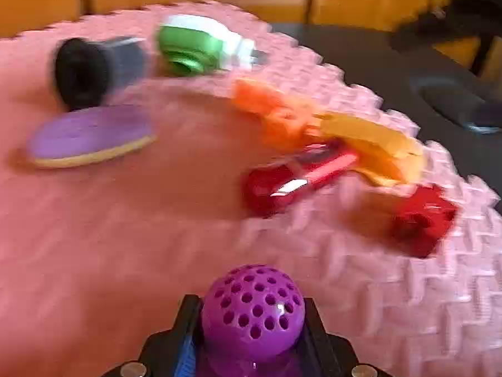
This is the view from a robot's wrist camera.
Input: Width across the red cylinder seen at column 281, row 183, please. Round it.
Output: 2 cm
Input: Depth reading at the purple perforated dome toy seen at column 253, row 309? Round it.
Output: 9 cm
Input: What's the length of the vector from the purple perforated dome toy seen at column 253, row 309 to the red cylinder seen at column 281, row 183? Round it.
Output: 8 cm
